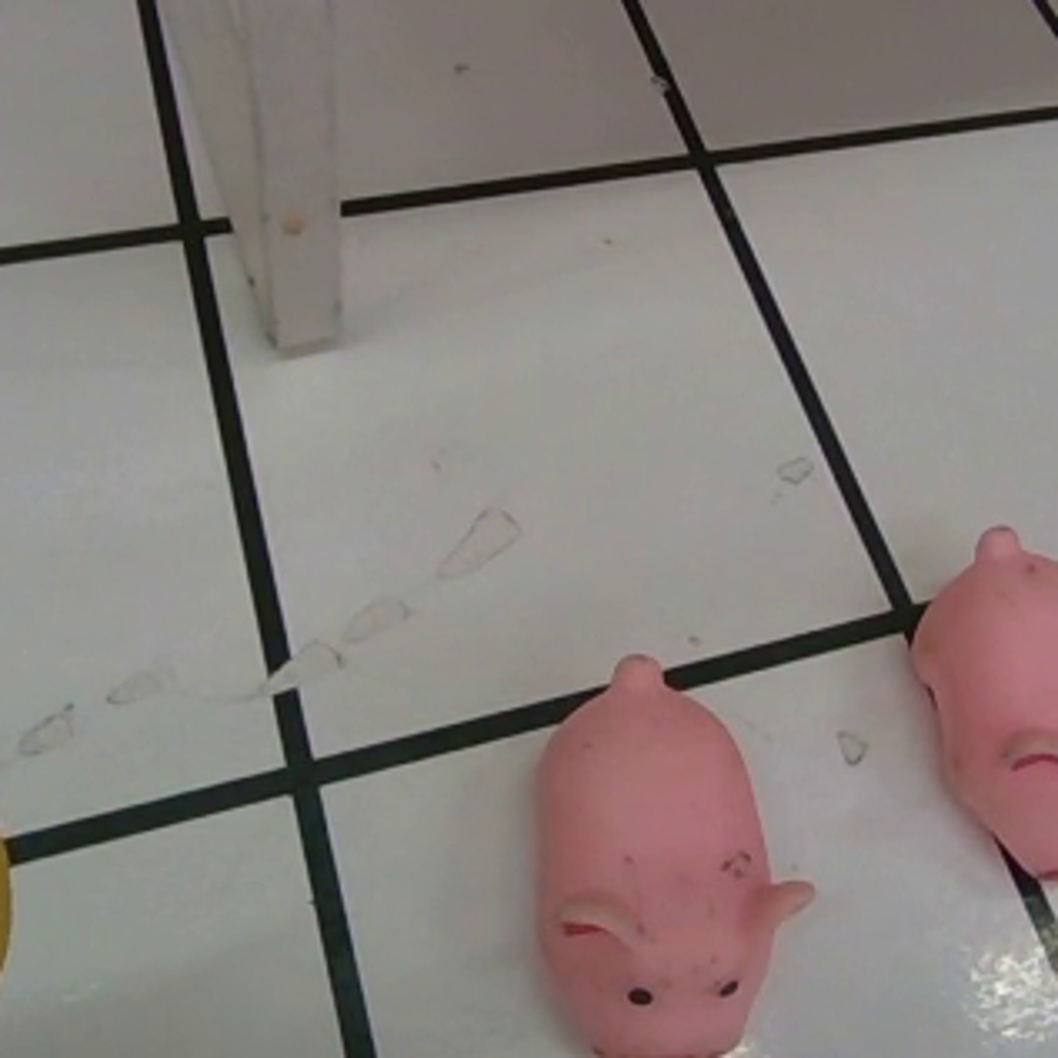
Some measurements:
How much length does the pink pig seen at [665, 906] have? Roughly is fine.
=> Maybe 4 cm.
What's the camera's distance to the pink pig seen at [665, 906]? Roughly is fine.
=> The pink pig seen at [665, 906] sits about 16 cm away.
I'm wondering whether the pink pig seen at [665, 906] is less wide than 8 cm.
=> Yes.
